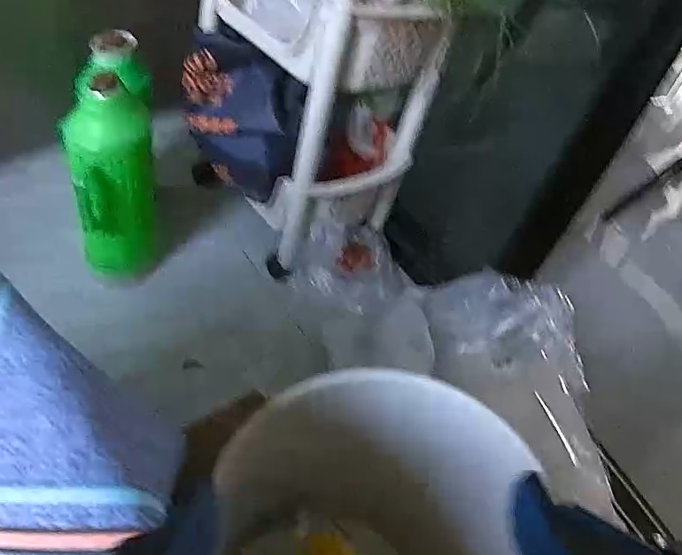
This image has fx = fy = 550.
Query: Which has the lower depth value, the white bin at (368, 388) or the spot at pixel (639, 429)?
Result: the white bin at (368, 388)
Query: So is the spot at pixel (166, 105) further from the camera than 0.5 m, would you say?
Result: yes
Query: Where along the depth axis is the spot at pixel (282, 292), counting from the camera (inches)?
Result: 36.6 in
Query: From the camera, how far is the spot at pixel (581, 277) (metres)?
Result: 1.199 m
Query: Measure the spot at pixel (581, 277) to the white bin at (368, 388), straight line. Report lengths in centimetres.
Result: 104.6 cm
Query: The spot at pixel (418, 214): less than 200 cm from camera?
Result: yes
